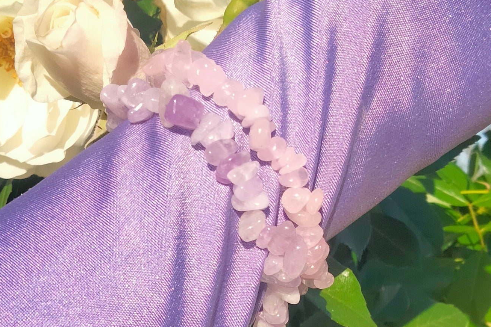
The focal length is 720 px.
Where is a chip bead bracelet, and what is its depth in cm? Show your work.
Location: (237, 168)
Edges: (157, 51), (317, 288)
Apparent size = sqrt((317 - 157)**2 + (288 - 51)**2) = 286 px
Real size ~ 6.7 cm
Depth = focal length * real size / apparent size = 720 * 6.7 / 286 = 16.9 cm
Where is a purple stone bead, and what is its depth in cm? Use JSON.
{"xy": [184, 112], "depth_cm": 16.6}
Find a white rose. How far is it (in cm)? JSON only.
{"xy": [75, 38], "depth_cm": 17.1}
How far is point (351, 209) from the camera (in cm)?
18.8
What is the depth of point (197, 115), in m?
0.17
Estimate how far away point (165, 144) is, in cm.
17.0
